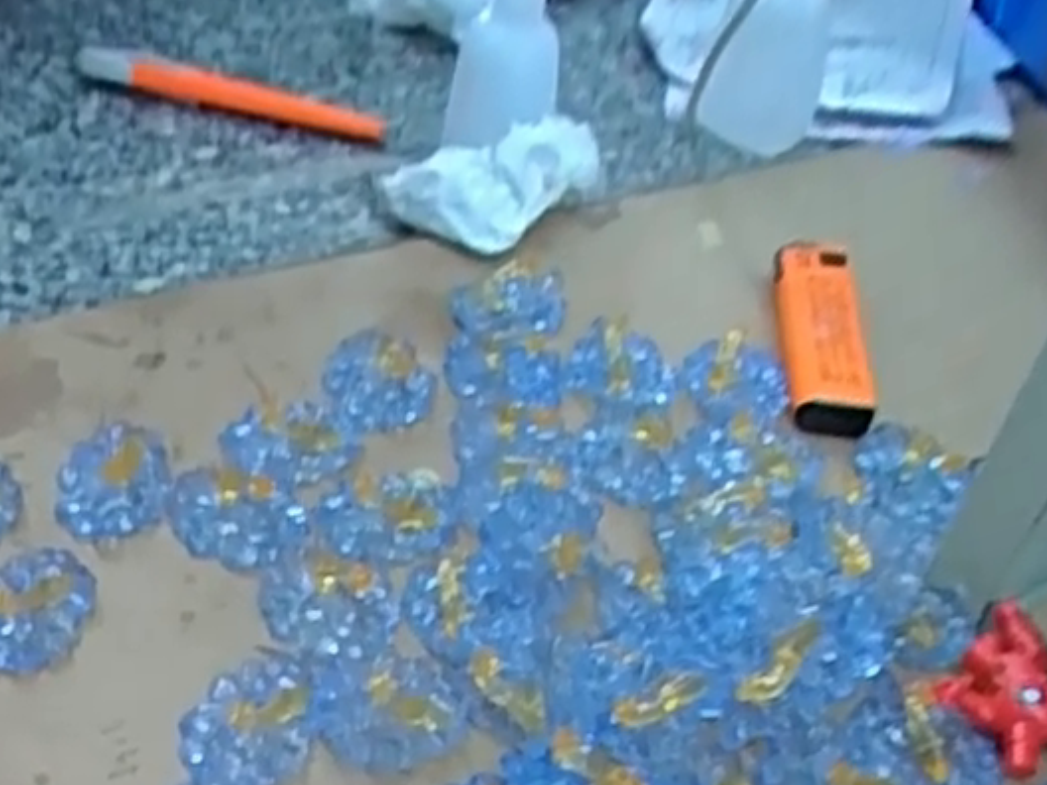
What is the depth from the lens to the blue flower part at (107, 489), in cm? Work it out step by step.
Edge pixels: (113, 424), (113, 539)
Actual span across the view ≈ 3.1 cm
Span in pixels = 539 - 424 = 115 px
Focal length ≈ 1350 px
Distance from the camera = focal length · actual span / span in pixels = 1350 · 3.1 / 115 = 36.4 cm
